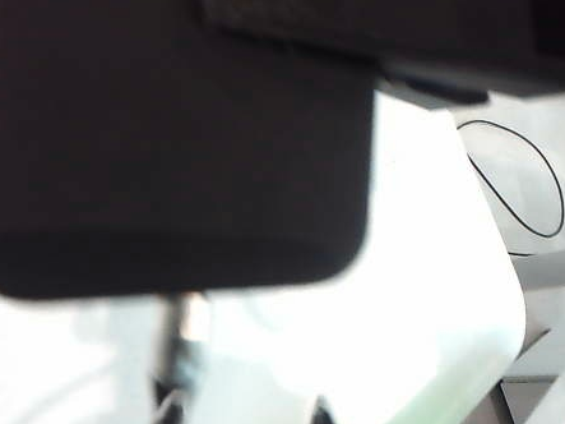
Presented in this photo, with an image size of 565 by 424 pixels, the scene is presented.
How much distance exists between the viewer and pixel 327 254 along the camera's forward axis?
12.5cm

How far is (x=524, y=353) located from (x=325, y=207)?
1.702 metres

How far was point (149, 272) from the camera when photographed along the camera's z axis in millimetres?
112

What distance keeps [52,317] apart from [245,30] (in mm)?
156

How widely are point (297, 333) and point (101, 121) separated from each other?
20.5 cm

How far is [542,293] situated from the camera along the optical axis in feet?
5.710

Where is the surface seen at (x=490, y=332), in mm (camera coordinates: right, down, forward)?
(142, 82, 394)

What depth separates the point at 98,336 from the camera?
23.1 cm

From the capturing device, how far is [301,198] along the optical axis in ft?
0.399

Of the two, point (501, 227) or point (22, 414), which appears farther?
point (501, 227)

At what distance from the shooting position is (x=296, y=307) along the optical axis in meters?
0.295

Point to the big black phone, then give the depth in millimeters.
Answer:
(167, 77), 109 millimeters

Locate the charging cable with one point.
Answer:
(185, 337)

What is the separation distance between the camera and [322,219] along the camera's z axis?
0.124 m

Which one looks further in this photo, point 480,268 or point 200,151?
point 480,268

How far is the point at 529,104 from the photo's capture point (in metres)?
1.962

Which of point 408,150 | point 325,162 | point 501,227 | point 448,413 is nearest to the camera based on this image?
point 325,162

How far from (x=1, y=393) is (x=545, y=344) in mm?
1703

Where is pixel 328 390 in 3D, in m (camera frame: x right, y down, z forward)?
(0.023, 0.090, 0.296)

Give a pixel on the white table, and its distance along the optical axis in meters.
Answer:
(421,270), 0.363 meters
